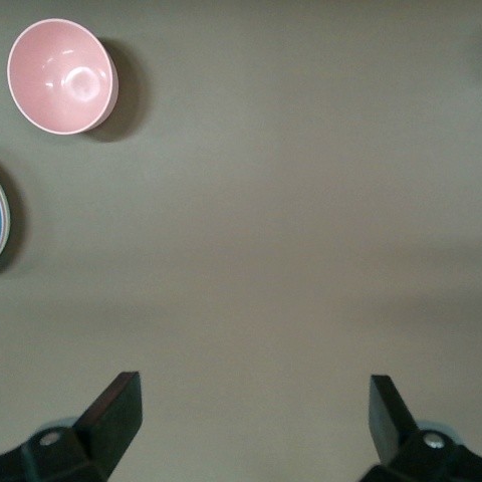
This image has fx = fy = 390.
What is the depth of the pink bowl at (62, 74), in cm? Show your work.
True span ~ 13.1 cm
Edges: (16, 104), (104, 51)
Apparent span = sqrt((104 - 16)**2 + (104 - 51)**2) = 103 px
Distance = focal length * true span / apparent span = 390 * 13.1 / 103 = 49.6 cm
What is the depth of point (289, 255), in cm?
55.2
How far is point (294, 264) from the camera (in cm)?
55.3
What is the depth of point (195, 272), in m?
0.567
